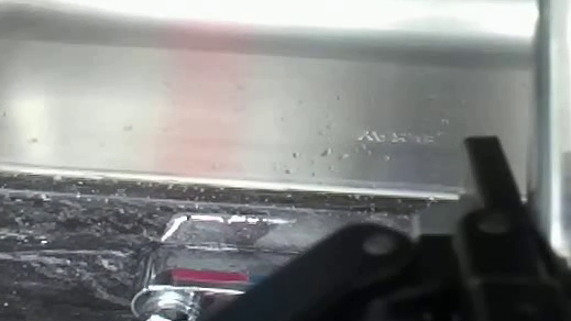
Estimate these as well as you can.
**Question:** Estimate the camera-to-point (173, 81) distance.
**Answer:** 449 millimetres

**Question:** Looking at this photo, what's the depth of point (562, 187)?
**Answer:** 131 millimetres

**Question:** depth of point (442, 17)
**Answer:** 442 millimetres

